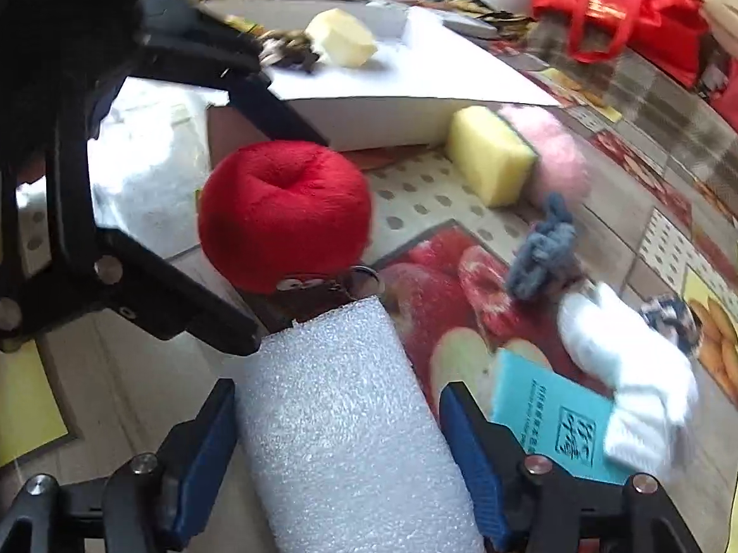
required jaw opening for the red ball at (283, 210): 0.064 meters
true distance the red ball at (283, 210) to the pink plush at (561, 170): 0.173 meters
farther target (the red ball at (283, 210), the white foam block at (357, 478)): the red ball
measured depth of the yellow-green sponge at (491, 155): 0.206 meters
